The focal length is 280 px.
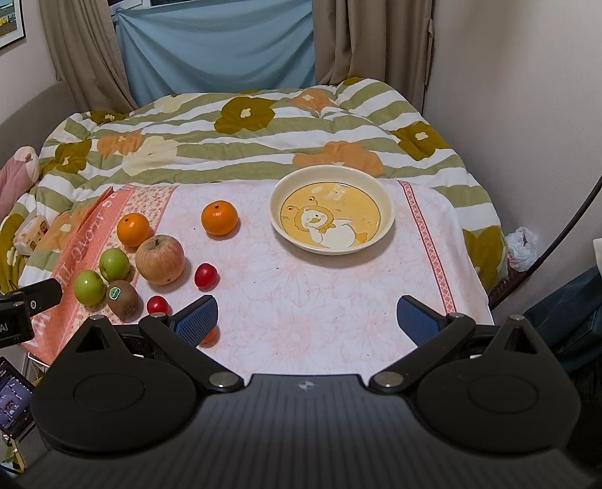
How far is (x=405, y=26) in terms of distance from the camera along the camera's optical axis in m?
1.095

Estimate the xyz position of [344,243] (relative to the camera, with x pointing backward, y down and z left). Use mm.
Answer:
(-416, 15, -58)

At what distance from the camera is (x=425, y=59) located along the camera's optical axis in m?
1.194

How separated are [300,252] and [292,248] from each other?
0.045 ft

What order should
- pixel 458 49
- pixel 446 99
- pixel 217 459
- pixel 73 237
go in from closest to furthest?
pixel 217 459, pixel 73 237, pixel 458 49, pixel 446 99

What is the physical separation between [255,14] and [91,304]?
1.544 metres

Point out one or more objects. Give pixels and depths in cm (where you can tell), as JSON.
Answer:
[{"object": "cream dish", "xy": [275, 211], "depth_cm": 44.6}, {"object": "mandarin", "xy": [210, 335]}]

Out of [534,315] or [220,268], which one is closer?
[220,268]

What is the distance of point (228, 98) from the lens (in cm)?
112.3

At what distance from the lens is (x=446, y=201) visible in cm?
46.3

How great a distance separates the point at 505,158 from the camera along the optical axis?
2.785 ft

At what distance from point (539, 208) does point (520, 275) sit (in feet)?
0.821

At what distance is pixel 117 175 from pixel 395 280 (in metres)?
1.019

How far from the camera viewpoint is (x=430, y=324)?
0.324ft

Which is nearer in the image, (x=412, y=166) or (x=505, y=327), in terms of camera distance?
(x=505, y=327)

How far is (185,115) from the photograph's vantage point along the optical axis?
1.118 meters

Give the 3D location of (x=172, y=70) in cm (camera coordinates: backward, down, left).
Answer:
(-132.9, -96.6, 78.4)

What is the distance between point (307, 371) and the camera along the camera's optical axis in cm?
29.5
